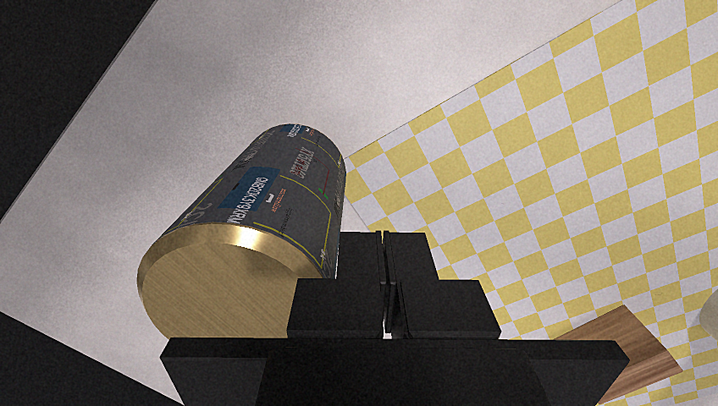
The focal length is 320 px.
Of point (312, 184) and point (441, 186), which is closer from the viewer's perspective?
point (312, 184)

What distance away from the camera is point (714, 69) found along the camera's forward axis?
18.1 centimetres

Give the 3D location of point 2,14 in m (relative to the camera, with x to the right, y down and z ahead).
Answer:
(-0.277, -0.146, 0.246)

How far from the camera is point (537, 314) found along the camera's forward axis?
0.276 metres

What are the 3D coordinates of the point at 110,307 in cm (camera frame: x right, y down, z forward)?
(-22.0, 9.2, 28.0)

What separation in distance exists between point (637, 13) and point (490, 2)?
78 mm

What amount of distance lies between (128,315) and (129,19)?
1.120 feet

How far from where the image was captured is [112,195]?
0.226 metres

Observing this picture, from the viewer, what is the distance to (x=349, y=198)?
22.3 centimetres

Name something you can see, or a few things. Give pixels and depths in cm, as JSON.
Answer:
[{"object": "block", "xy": [636, 346], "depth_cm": 24.5}, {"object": "can", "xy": [249, 240], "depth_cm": 9.4}]

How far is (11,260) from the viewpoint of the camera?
256 millimetres

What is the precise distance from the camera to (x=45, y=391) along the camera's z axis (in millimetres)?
1855

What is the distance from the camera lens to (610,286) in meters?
0.260

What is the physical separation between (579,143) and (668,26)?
0.230 ft

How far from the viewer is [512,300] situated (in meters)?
0.269

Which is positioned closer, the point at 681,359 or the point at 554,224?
the point at 554,224

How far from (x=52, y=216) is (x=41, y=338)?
2096 millimetres

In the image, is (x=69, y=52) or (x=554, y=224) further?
(x=69, y=52)
